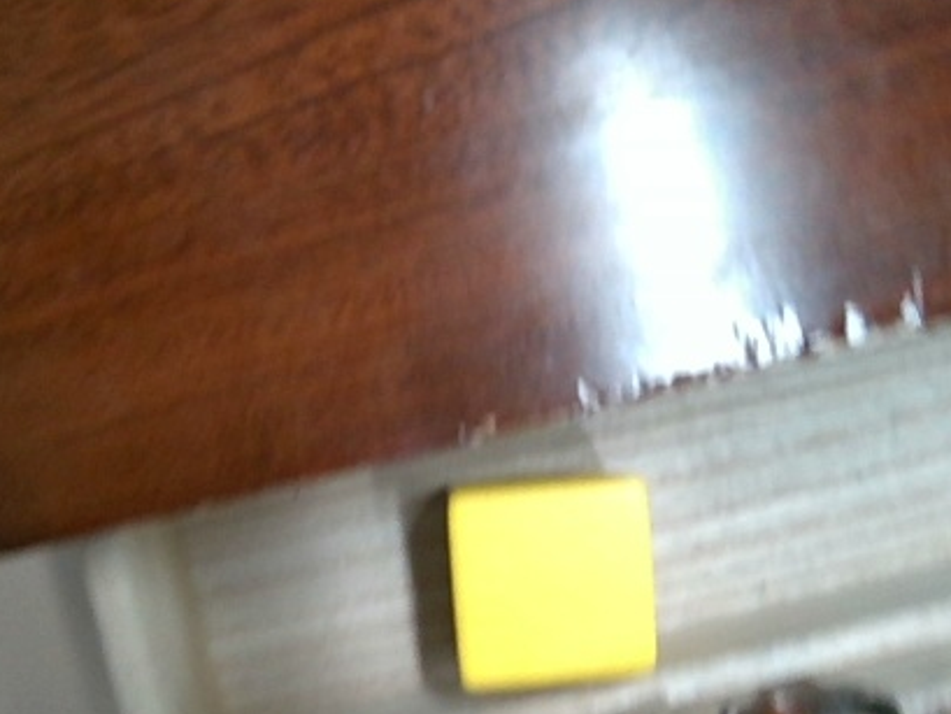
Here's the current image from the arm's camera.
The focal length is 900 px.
Input: I'm wondering whether the yellow block is less wide than 8.1 cm. (yes/no)
Output: yes
